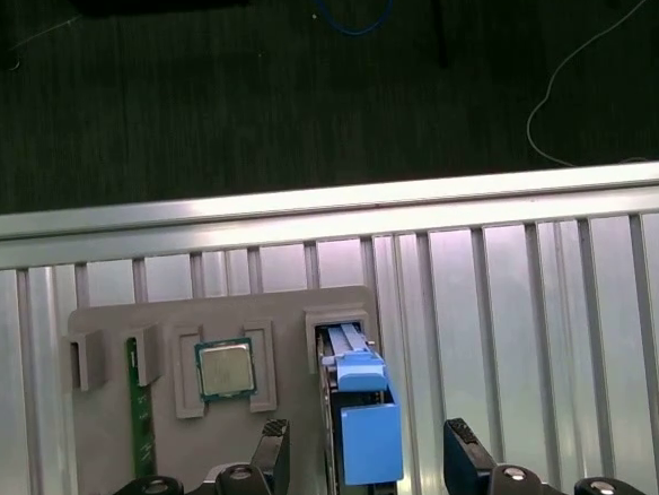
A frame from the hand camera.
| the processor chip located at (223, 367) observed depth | 28.7cm |
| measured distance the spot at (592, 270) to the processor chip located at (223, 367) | 26.6cm |
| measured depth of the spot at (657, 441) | 31.3cm |
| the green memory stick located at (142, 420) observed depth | 28.3cm |
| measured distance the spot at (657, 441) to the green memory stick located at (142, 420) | 35.5cm |
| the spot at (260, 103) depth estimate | 110.7cm |
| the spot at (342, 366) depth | 16.3cm |
